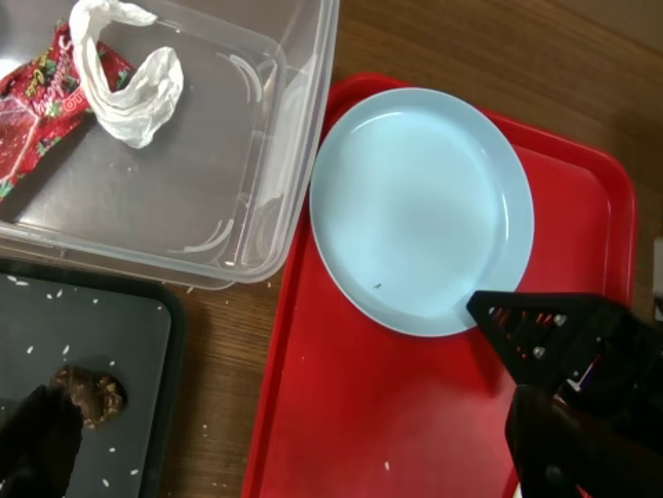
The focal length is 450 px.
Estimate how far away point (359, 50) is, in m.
0.357
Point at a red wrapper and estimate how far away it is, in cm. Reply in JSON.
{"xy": [36, 108], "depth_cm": 27.2}
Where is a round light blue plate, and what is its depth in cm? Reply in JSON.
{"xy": [423, 222], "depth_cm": 34.8}
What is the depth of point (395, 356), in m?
0.332
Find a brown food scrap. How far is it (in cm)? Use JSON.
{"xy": [94, 389], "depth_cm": 26.6}
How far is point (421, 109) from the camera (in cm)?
35.1
